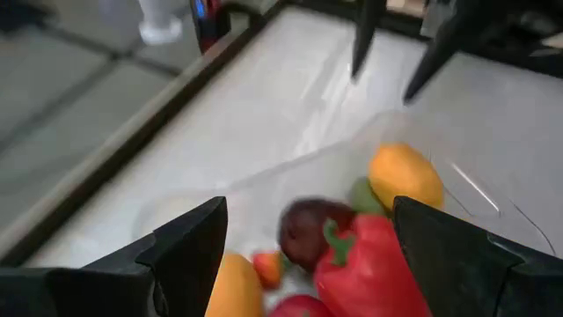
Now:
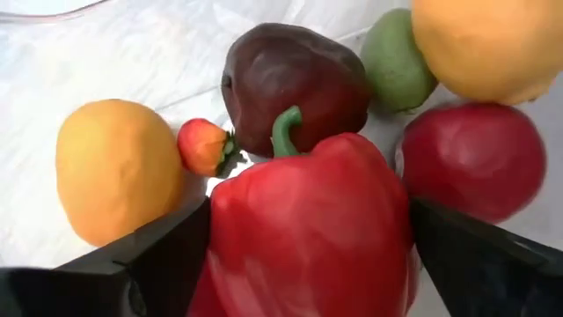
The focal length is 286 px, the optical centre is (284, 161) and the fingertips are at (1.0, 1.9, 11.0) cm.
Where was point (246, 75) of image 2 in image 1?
[298, 222]
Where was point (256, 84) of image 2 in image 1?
[304, 223]
